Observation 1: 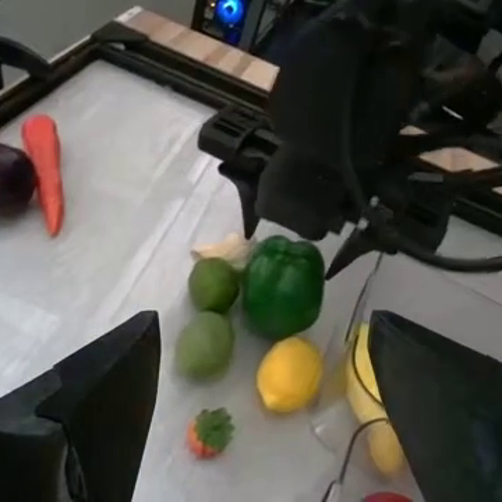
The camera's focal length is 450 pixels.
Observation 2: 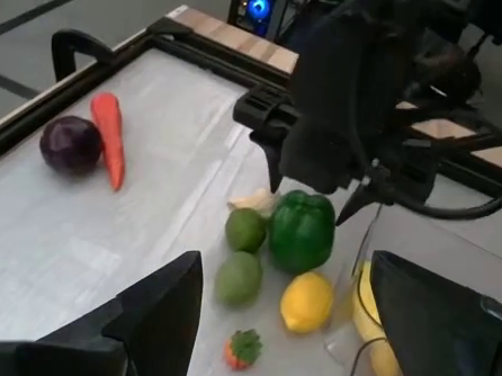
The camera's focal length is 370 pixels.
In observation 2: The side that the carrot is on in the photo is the left.
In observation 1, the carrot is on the left.
